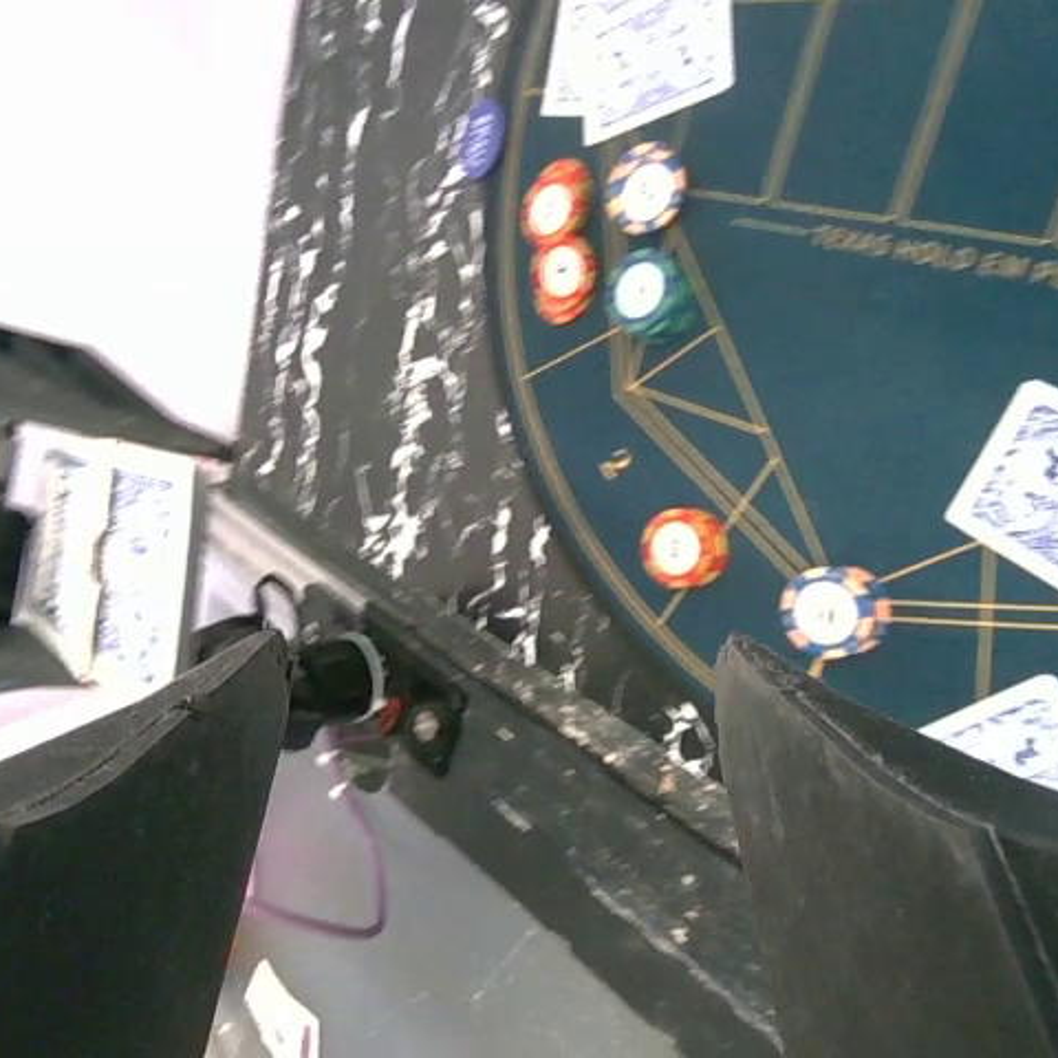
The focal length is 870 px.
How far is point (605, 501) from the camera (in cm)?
48.5
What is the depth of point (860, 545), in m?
0.38
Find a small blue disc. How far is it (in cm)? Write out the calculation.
Position in the image: (486, 137)
Opposite edges: (477, 180), (486, 97)
Size in the image = sqrt((486 - 477)^2 + (180 - 97)^2) = 83 px
Actual size: about 5.0 cm
Distance from the camera = focal length * actual size / size in the image = 870 * 5.0 / 83 = 52.4 cm
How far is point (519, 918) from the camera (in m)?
0.56
